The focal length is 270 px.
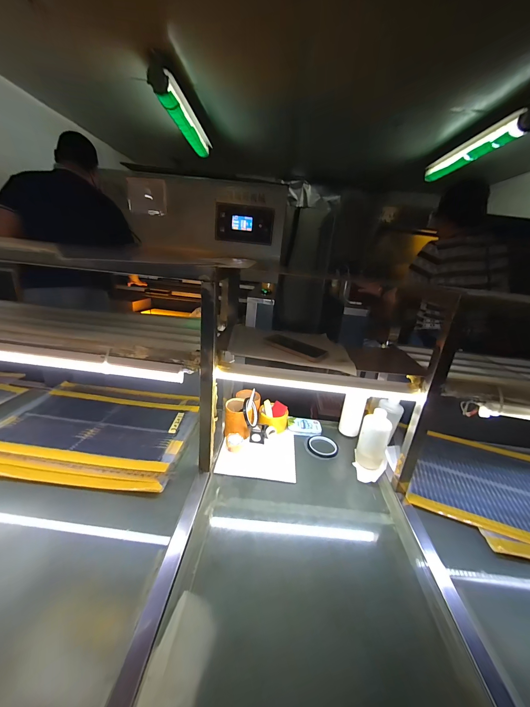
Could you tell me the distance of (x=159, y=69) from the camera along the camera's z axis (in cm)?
187.5

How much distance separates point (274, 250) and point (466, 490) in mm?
2198

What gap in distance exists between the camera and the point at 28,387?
3.265ft

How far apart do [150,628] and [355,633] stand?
320 mm

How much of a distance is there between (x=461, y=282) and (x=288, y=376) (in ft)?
3.929

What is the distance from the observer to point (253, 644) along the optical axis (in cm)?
40.2

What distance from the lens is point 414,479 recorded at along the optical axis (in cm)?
76.5

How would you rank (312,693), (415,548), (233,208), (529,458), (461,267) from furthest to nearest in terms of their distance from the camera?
(233,208), (461,267), (529,458), (415,548), (312,693)

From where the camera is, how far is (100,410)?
35.51 inches

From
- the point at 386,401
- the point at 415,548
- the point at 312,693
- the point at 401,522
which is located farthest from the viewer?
the point at 386,401

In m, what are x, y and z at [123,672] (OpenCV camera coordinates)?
(-0.191, 0.428, 0.362)

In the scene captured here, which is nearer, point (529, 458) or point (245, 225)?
point (529, 458)

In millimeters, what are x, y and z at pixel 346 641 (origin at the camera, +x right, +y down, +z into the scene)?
(127, 449, 419)

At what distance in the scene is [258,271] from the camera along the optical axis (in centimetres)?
254.3

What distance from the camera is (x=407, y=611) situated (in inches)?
18.19

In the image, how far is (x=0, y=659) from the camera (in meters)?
0.405

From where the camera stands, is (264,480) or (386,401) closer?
(264,480)

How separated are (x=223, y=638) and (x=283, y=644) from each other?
0.300 ft

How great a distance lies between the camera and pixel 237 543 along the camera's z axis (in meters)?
0.531

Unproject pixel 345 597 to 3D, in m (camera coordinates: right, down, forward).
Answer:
(0.139, 0.422, 0.465)

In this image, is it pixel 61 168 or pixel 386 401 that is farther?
pixel 61 168

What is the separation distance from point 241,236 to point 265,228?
22.2 centimetres

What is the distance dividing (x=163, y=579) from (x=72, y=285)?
1.350 m
